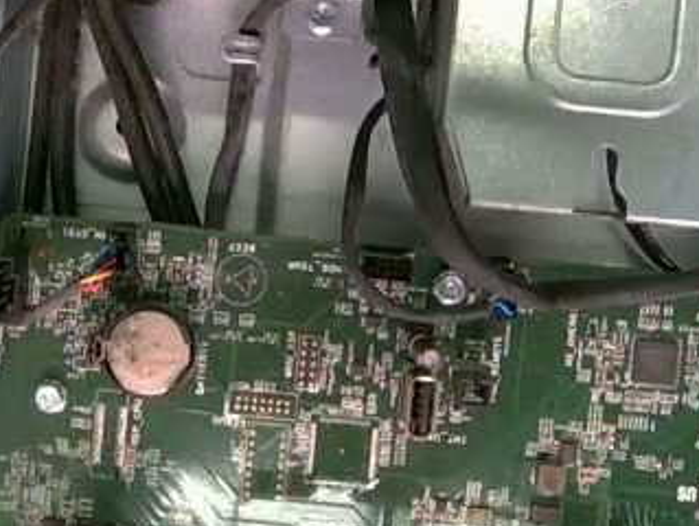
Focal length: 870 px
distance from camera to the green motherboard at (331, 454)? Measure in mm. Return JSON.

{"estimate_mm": 214}

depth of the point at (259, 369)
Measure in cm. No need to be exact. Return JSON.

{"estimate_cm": 21}

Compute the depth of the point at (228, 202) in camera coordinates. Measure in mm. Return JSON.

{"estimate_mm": 224}

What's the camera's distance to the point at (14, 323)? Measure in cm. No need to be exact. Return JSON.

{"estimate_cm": 19}

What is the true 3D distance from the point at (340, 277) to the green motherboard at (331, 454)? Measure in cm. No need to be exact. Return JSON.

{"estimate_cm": 4}

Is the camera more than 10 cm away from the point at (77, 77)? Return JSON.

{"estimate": true}

